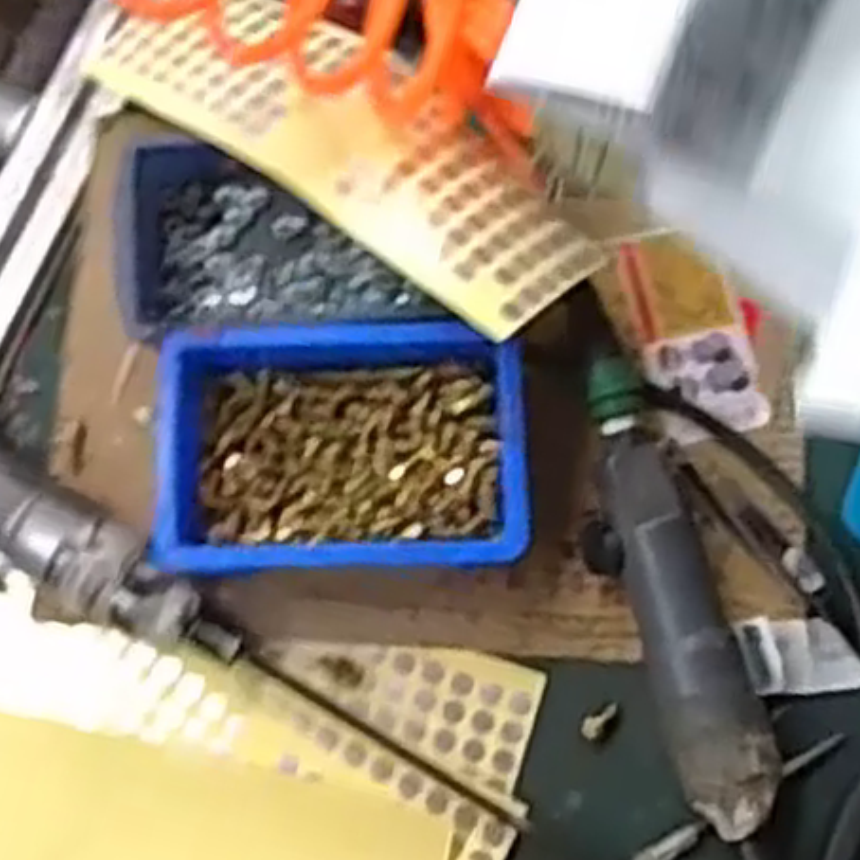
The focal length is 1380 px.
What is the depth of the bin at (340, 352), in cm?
59.0
